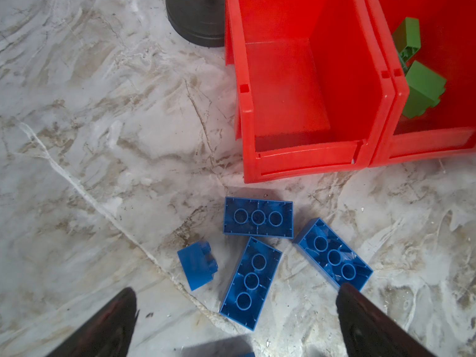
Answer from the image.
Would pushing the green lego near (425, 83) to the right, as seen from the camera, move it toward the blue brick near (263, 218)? no
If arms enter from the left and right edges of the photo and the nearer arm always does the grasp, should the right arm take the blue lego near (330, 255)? yes
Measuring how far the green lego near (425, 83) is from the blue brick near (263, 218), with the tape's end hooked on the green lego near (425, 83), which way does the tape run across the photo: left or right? left
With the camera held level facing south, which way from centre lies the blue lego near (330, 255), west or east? west
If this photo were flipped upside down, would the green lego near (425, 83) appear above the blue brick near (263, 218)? no
